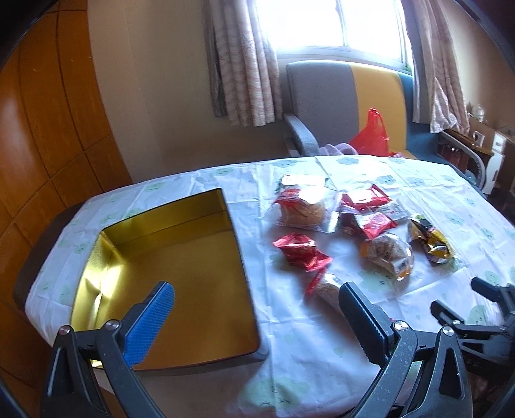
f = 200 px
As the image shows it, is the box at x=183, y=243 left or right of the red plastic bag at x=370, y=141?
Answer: Left
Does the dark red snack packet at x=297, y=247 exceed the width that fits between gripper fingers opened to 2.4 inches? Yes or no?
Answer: No
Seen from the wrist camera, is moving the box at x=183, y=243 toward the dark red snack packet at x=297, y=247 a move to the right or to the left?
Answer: Right
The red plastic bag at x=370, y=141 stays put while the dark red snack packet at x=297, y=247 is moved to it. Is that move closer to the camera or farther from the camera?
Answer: Farther
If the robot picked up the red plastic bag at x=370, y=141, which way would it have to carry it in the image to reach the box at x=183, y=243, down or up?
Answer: Down
